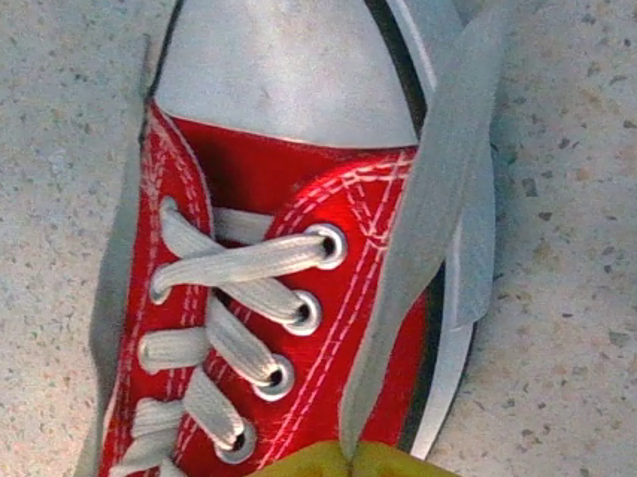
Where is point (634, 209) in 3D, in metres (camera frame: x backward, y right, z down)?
(-0.127, 0.071, -0.007)

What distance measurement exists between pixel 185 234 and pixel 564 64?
0.10m

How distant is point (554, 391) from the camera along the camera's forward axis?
0.443 ft

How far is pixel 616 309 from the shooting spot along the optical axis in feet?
0.42

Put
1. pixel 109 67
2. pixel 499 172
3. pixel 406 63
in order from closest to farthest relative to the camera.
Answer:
pixel 406 63 → pixel 499 172 → pixel 109 67

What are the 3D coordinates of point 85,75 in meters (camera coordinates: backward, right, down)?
(-0.210, -0.082, -0.057)

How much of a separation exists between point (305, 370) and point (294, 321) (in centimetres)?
1.1

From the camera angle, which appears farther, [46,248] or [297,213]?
[46,248]

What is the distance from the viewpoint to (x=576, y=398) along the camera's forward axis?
0.13 m

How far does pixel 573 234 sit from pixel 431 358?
0.150ft

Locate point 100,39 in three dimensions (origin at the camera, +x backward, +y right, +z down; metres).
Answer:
(-0.206, -0.075, -0.069)

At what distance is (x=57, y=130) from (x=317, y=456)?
17.9 centimetres

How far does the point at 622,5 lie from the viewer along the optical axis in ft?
0.42

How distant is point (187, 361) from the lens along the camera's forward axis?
12.7cm

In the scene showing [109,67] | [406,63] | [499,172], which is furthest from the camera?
[109,67]

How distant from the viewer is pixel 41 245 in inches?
8.76

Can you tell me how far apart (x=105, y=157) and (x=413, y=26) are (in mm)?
133

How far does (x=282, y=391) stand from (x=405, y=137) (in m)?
0.06

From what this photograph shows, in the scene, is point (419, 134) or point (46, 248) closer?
point (419, 134)

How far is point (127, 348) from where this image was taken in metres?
0.14

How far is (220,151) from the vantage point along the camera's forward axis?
129 mm

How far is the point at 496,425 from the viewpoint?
14.2cm

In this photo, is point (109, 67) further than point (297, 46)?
Yes
